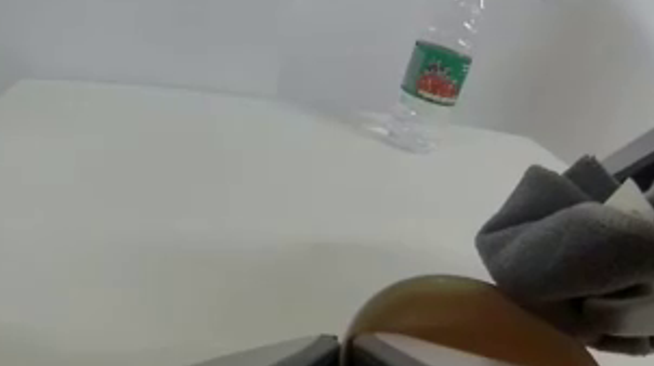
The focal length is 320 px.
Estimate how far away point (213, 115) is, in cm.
32.1
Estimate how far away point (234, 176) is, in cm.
24.5
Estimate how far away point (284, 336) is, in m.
0.147
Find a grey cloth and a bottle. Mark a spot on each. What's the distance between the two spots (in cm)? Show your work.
Grey cloth: pixel (555, 247), depth: about 10.2 cm
Bottle: pixel (438, 63), depth: about 30.8 cm
Difference across the image: about 14.4 cm
Depth difference = 30.8 - 10.2 = 20.6 cm
Total distance = sqrt(difference across the image^2 + depth difference^2) = sqrt(14.4^2 + 20.6^2) = 25.1 cm
